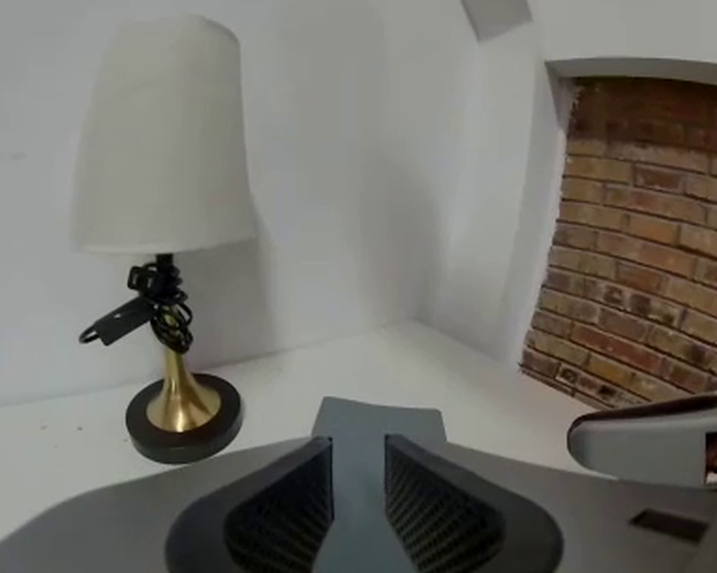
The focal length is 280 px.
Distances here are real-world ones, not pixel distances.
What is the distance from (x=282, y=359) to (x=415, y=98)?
54.7cm

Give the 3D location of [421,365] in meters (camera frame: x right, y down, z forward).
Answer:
(0.109, 0.138, 0.477)

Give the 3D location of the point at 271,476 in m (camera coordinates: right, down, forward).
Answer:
(-0.026, 0.056, 0.072)

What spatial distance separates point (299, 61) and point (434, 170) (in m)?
0.35

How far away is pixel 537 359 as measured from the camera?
71.8cm

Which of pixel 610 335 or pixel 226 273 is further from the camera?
pixel 610 335

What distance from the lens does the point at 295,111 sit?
1.210 feet

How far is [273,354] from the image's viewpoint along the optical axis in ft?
1.49

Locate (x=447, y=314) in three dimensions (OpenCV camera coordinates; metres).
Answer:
(0.231, 0.073, 0.714)

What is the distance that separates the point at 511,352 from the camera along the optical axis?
0.74 m

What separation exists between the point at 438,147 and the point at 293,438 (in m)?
0.60

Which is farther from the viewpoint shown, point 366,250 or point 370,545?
point 366,250

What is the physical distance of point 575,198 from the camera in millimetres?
615

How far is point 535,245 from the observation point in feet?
2.13

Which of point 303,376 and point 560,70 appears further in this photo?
point 560,70

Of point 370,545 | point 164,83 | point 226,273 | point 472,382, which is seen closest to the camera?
point 164,83

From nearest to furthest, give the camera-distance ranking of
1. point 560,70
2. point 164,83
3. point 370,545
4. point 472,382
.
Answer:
1. point 164,83
2. point 370,545
3. point 472,382
4. point 560,70

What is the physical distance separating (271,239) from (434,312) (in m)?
0.48

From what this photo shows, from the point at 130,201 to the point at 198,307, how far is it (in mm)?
238

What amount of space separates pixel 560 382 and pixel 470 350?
0.37m

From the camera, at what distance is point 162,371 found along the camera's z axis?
34.0 centimetres

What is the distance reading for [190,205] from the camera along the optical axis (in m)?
0.17

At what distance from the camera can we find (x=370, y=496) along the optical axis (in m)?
0.23
